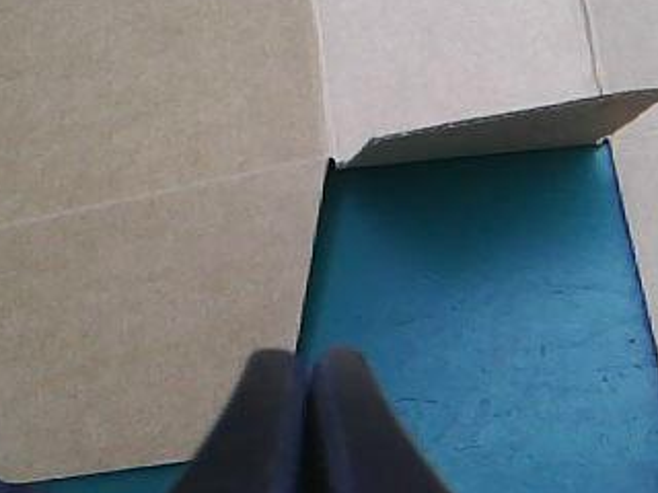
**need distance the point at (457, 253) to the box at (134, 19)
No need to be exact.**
17cm

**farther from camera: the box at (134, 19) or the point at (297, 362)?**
The box at (134, 19)

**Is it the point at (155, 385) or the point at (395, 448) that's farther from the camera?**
The point at (155, 385)

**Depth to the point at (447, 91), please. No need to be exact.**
37cm

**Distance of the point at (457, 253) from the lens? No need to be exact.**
37cm

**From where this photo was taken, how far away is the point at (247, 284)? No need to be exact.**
37cm

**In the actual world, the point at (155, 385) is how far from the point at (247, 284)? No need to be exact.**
5cm

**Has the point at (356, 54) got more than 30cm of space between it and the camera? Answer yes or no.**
Yes

